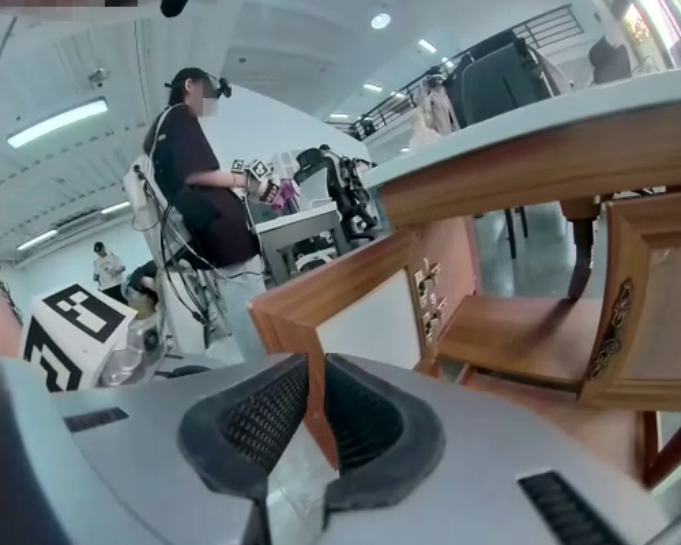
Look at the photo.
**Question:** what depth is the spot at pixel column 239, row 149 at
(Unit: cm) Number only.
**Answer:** 275.5

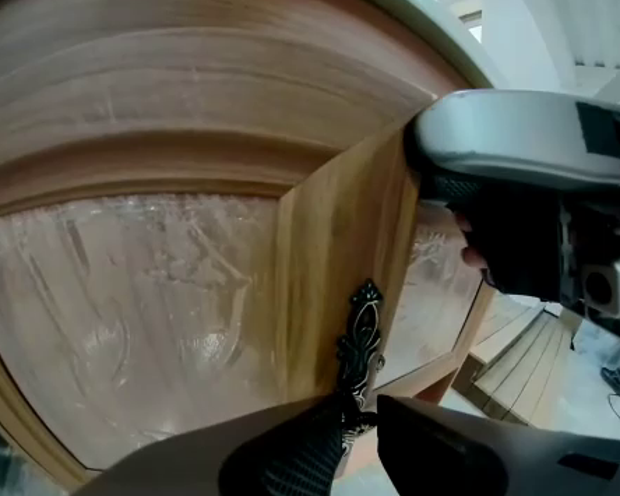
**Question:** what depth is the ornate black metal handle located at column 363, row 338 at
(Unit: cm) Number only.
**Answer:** 8.9

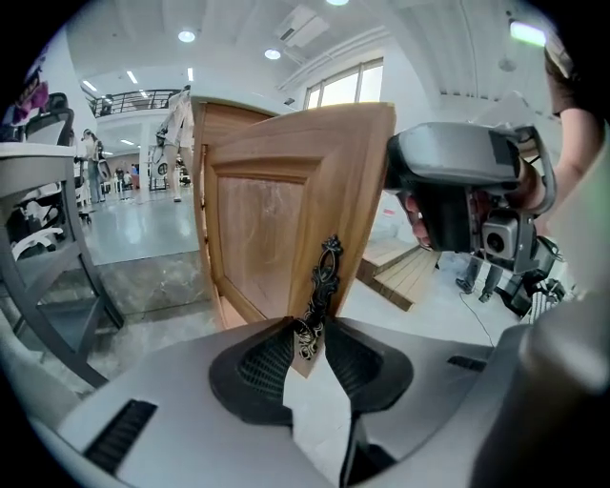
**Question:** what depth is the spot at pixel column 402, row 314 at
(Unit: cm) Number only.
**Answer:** 83.0

